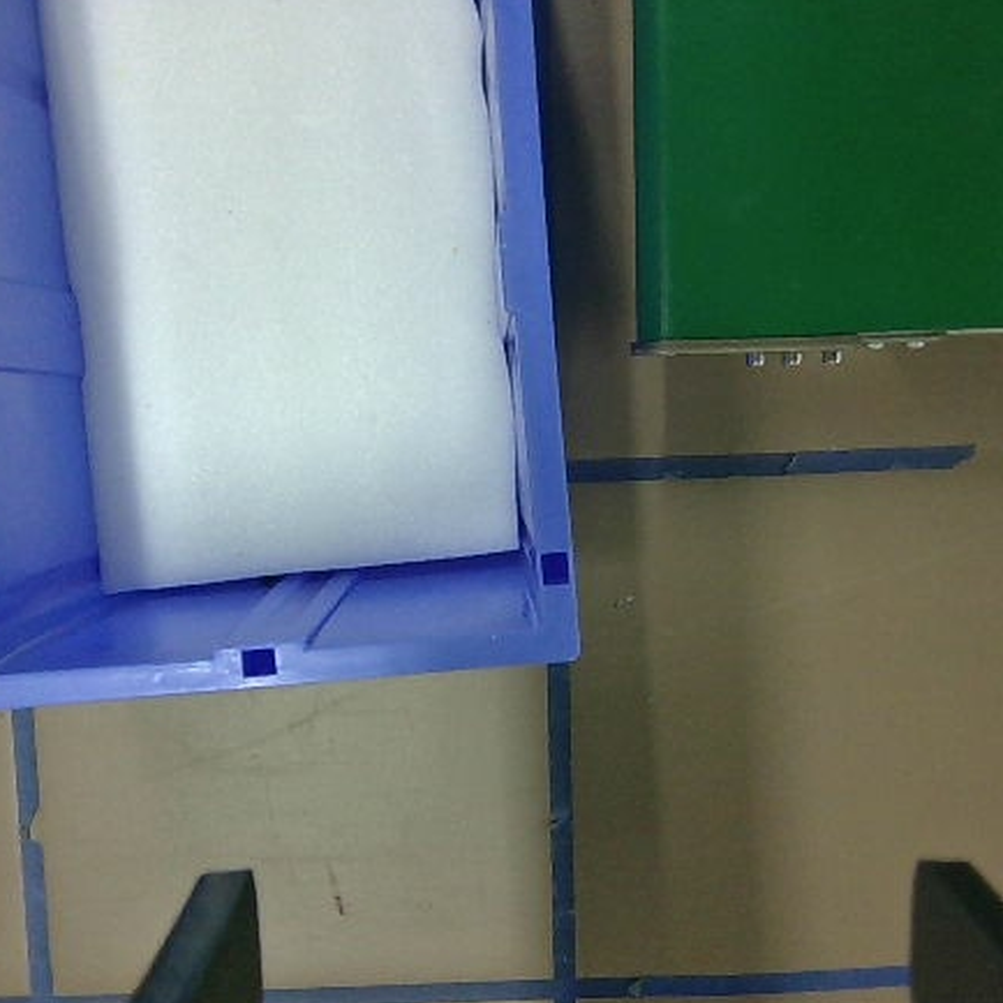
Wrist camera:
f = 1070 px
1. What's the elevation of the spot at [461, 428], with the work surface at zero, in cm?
3.5 cm
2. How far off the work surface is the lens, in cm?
46.7 cm
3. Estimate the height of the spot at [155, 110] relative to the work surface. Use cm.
3.5 cm
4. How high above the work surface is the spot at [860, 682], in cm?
0.0 cm
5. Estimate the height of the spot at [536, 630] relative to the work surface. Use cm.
14.0 cm
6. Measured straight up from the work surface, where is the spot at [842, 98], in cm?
6.9 cm
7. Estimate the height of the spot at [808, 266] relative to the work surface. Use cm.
7.0 cm
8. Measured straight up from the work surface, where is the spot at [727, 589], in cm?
0.0 cm
